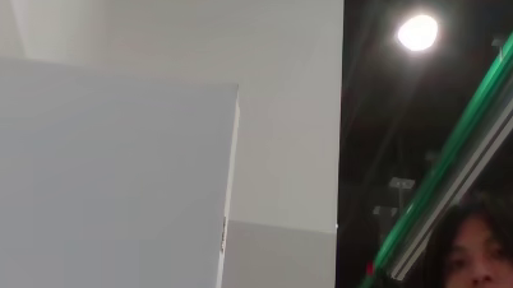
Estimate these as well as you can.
<question>Would the bright light at column 419, row 33 go between two walls 0.4 metres apart?</question>
<answer>Yep.</answer>
<question>Work out how far the bright light at column 419, row 33 is from the camera's viewpoint. Tell me briefly.</question>
<answer>Depth: 3.73 metres.</answer>
